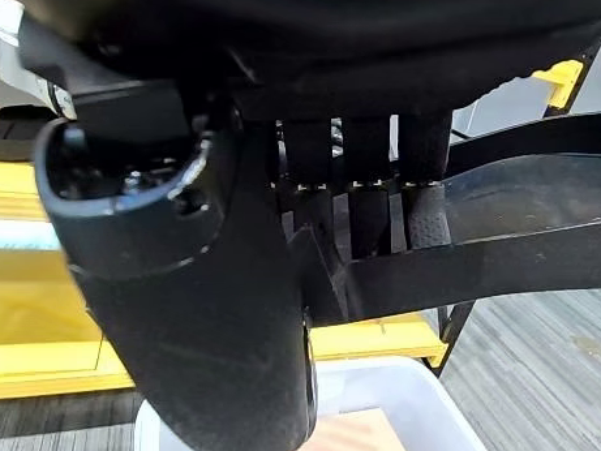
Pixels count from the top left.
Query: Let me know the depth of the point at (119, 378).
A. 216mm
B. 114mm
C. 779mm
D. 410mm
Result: C
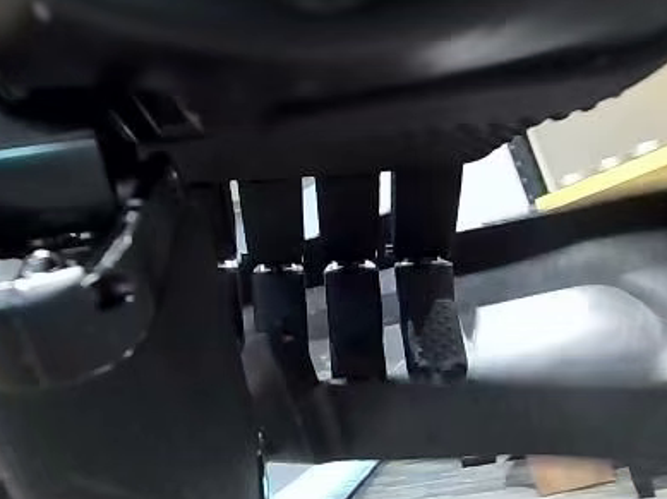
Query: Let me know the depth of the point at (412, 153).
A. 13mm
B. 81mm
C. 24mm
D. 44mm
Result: B
